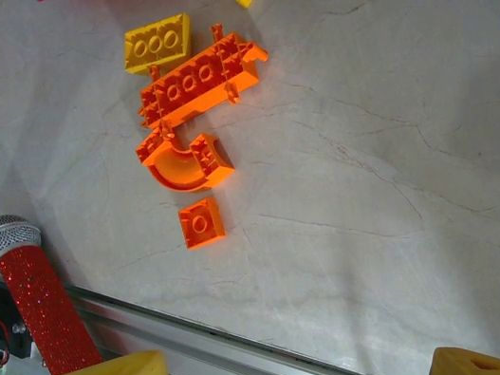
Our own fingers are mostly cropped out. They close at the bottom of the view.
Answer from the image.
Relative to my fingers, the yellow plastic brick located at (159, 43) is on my left.
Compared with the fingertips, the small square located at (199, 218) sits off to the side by 7.3 cm left.
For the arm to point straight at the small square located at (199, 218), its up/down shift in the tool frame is 4.6 cm down.
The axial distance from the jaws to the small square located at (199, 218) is 19.1 cm.
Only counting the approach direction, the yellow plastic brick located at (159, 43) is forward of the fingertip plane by 25.6 cm.
